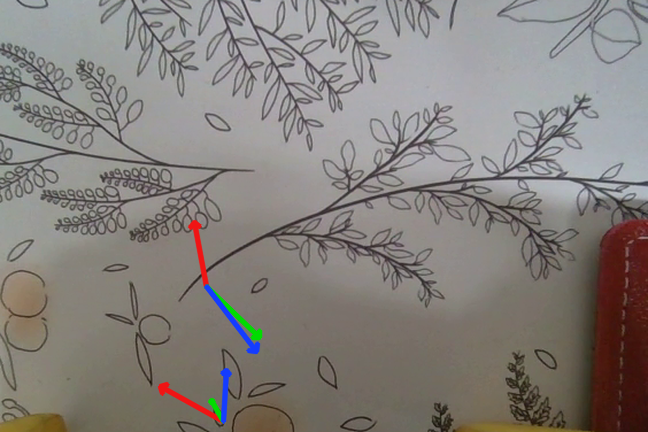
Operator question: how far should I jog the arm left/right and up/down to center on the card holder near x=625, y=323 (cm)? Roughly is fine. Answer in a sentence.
Getting the TCP in line with the card holder near x=625, y=323 takes 6 centimeters right and 3 centimeters up.

